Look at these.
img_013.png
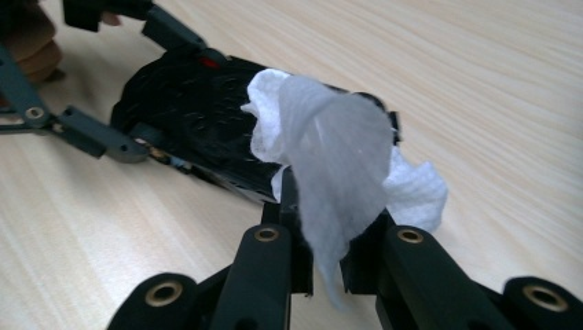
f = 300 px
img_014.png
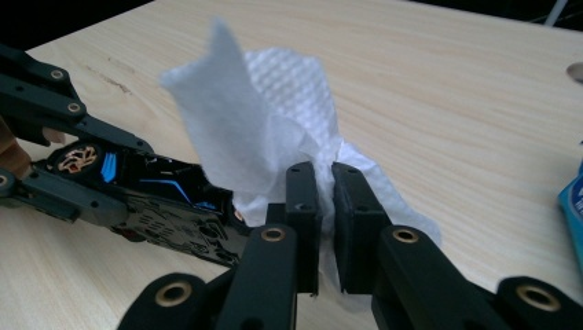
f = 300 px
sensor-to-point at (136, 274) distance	0.167 m
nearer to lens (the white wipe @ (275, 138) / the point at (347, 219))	The point at (347, 219)
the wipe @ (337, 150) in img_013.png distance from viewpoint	0.079 m
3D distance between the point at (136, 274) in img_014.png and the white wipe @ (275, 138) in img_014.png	0.121 m
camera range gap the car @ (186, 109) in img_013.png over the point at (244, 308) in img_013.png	0.099 m
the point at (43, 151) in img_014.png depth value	0.240 m
